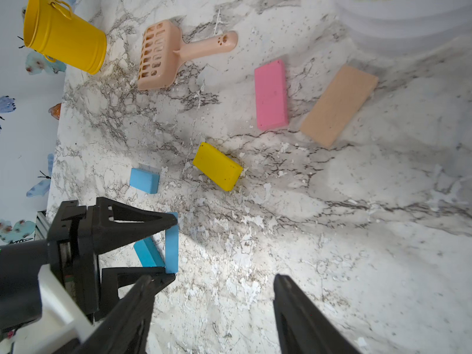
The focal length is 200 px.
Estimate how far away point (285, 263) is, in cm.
20.2
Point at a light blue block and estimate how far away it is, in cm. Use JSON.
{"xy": [145, 180], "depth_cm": 31.4}
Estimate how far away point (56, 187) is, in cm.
57.1
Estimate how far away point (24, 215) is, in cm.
62.8
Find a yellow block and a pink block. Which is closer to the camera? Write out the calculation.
Yellow block: pixel (214, 164), depth ~ 23.8 cm
Pink block: pixel (269, 74), depth ~ 20.4 cm
Comparison: 20.4 < 23.8
Answer: pink block
